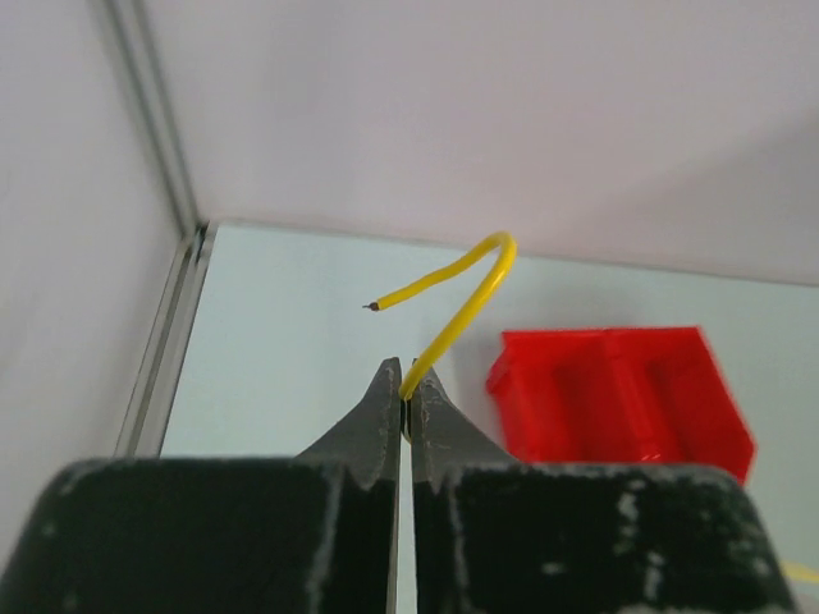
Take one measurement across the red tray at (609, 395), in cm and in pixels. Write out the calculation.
Physical size ≈ 25.6 cm
Edge pixels: (486, 382), (735, 406)
Size in the image = √((735 - 486)² + (406 - 382)²) = 250 px
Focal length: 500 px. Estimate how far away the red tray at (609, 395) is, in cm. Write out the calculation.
Distance from the camera = focal length · physical size / size in the image = 500 · 25.6 / 250 = 51.2 cm
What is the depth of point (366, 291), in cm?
59.6
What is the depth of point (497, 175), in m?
0.559
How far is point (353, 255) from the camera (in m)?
0.619
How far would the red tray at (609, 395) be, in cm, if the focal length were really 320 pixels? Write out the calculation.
Distance from the camera = focal length · physical size / size in the image = 320 · 25.6 / 250 = 32.8 cm
